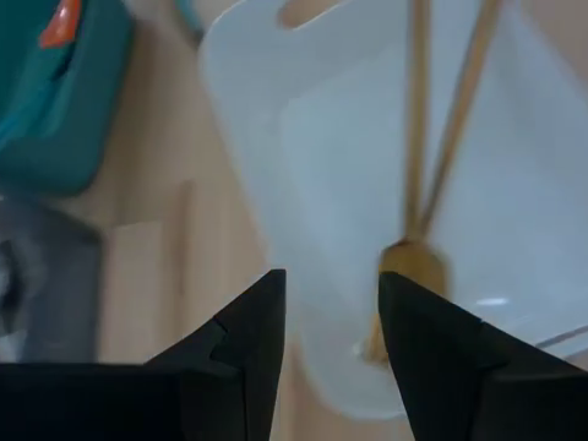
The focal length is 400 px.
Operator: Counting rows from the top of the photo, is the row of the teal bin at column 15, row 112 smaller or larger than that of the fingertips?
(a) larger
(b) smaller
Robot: b
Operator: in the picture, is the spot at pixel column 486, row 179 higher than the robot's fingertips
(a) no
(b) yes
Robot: b
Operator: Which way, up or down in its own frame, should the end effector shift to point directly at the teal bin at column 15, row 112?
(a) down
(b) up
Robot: b
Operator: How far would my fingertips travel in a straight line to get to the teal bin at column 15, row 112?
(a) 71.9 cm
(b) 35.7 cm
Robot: b
